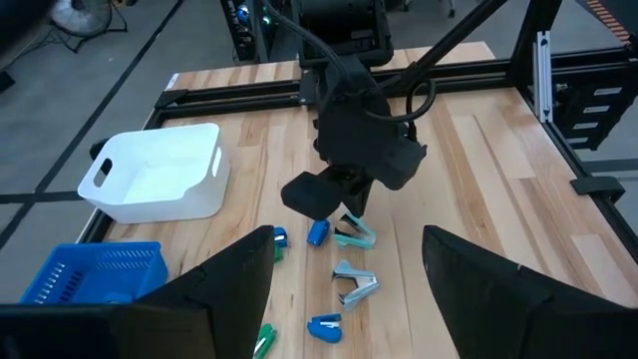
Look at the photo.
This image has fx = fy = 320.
Not the pixel distance, the real one: how far is the surface at (482,157) from the surface at (299,105), in m? Tell me briefly.
About 0.359 m apart.
I want to know how far the surface at (482,157) is from the camera. (in m) Tell me briefly.
About 0.518 m.
How far away does the surface at (133,279) sit from the point where this was shot, in m? Tell me briefly.
0.442 m.
Length of the straight line joining the surface at (133,279) and the surface at (365,195), in m? Tell me briefly.
Somewhere around 0.338 m.
Depth-wise, the surface at (426,334) or the surface at (272,219): which comes first? Tell me briefly.
Going with the surface at (426,334).
Camera distance of the surface at (163,233), in m? Answer in a sentence.
The camera is 0.494 m from the surface at (163,233).
